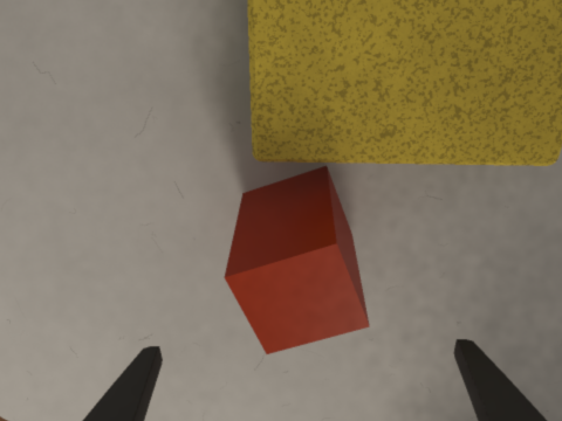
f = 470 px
<question>Depth-wise, how much farther is pixel x=204, y=413 than the block at x=295, y=263? Report lengths in m. Leave out the unit.</question>
<answer>0.126</answer>
<question>Compare the depth of pixel x=165, y=278 and the sponge at x=419, y=47; which is closer to the camera?</question>
<answer>sponge at x=419, y=47</answer>
<question>Tell me if pixel x=76, y=179 is farther away than pixel x=493, y=354.</question>
<answer>no</answer>
<question>For this image, determine the depth of pixel x=21, y=200. Report lengths in m. Leave out the unit.</question>
<answer>0.210</answer>
<question>If I'm looking through this camera, how far away is pixel x=357, y=138? Report lengths in m. Leave out the unit.</question>
<answer>0.163</answer>
